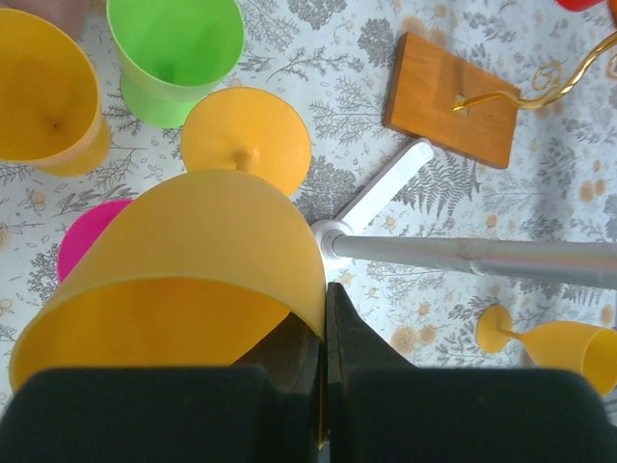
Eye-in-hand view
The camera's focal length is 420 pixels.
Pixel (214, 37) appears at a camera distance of 30.8 centimetres.
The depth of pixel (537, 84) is 63.6 centimetres.
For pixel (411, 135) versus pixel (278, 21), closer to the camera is pixel (278, 21).
